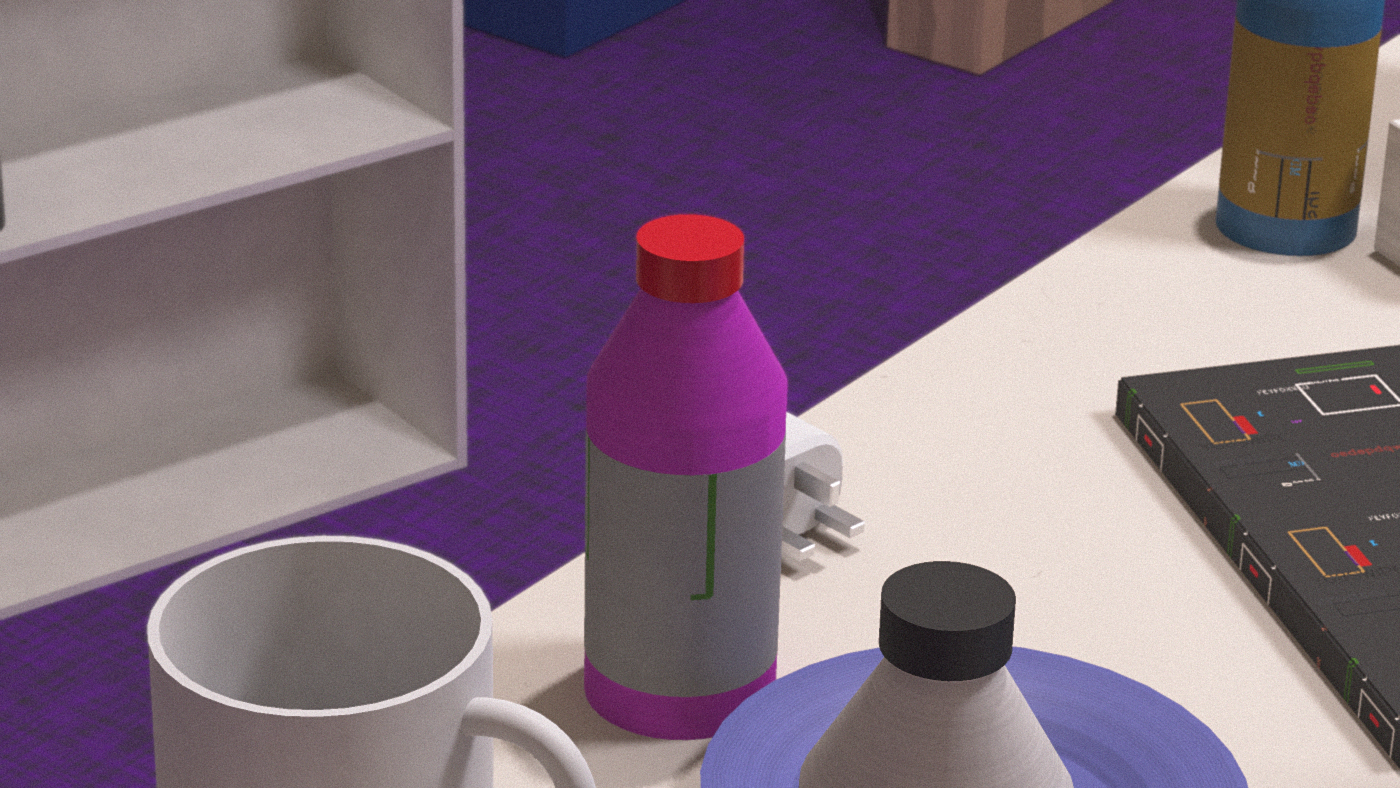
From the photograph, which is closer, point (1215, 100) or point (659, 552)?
point (659, 552)

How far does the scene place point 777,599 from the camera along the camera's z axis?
1.05 metres

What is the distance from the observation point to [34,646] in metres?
2.33

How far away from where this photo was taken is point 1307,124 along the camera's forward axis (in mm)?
1321

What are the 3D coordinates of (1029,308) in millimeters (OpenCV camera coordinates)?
(119, -31, 1303)

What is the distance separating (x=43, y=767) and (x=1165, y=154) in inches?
48.67

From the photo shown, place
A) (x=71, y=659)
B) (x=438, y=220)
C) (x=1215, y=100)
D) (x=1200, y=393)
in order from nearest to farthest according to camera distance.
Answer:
(x=1200, y=393) < (x=71, y=659) < (x=438, y=220) < (x=1215, y=100)

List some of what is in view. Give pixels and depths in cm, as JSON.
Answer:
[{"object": "bottle", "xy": [683, 492], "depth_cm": 101.1}]

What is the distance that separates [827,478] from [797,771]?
0.14 meters

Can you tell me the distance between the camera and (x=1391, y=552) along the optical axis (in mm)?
1127

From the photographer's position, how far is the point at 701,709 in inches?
41.19

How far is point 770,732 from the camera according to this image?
3.388 feet

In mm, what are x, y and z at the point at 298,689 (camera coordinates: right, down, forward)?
(-112, 82, 1006)

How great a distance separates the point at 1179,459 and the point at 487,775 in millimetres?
317

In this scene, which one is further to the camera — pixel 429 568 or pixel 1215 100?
pixel 1215 100

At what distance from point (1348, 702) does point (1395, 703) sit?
0.086ft

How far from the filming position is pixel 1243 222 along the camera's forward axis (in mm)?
1349

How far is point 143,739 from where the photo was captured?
223.7 centimetres
